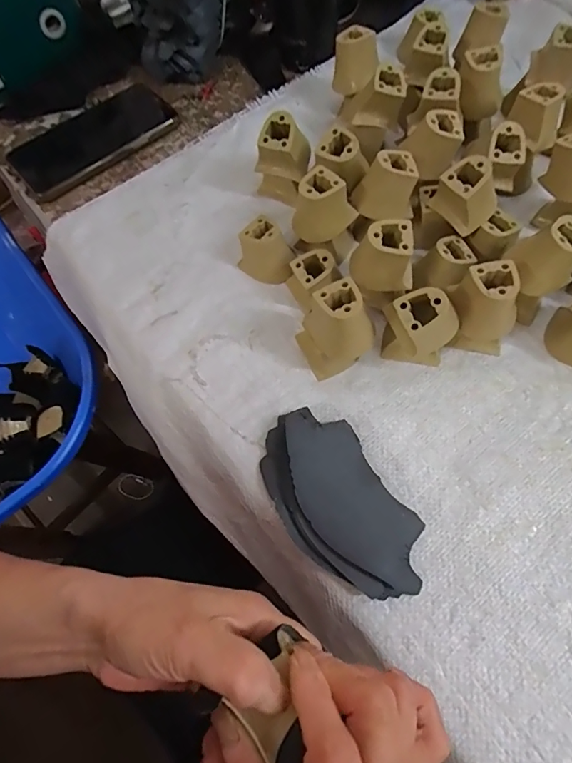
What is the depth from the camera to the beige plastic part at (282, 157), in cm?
37.9
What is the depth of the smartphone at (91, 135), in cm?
45.2
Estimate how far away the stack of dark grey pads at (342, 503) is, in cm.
29.4
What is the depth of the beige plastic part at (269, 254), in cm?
36.7
